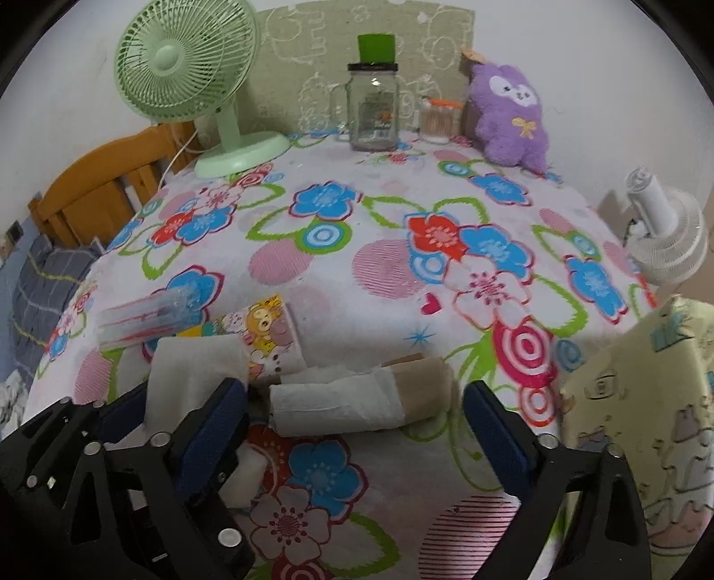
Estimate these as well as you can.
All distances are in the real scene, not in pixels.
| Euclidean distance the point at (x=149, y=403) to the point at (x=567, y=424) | 218 millimeters |
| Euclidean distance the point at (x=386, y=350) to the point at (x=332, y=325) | 37 millimeters |
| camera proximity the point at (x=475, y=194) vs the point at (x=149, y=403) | the point at (x=149, y=403) |
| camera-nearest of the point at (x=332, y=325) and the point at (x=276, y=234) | the point at (x=332, y=325) |
